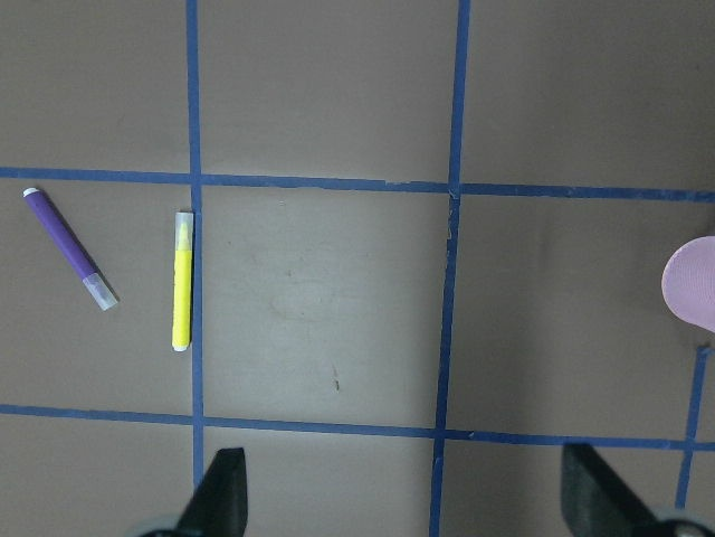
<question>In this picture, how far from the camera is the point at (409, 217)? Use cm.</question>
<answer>That's 48.1 cm.</answer>
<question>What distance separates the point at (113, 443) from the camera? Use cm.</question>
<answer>It's roughly 52.9 cm from the lens.</answer>
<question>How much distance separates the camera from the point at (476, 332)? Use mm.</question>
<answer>I'd say 495 mm.</answer>
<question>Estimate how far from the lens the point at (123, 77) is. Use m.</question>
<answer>0.474 m, roughly.</answer>
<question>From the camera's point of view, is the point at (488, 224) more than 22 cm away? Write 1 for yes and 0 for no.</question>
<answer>1</answer>
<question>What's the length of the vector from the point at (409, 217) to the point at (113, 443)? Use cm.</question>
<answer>My estimate is 37.7 cm.</answer>
